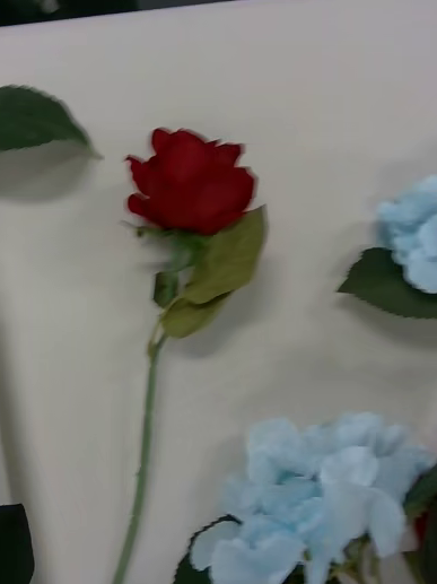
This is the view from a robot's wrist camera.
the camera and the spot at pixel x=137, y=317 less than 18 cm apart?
no
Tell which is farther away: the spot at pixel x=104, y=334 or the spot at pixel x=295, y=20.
the spot at pixel x=295, y=20
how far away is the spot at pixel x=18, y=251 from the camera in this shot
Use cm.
roughly 31 cm
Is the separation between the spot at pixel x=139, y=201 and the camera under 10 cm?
no
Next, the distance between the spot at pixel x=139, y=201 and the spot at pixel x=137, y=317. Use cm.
roughly 8 cm
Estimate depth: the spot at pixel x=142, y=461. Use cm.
roughly 30 cm
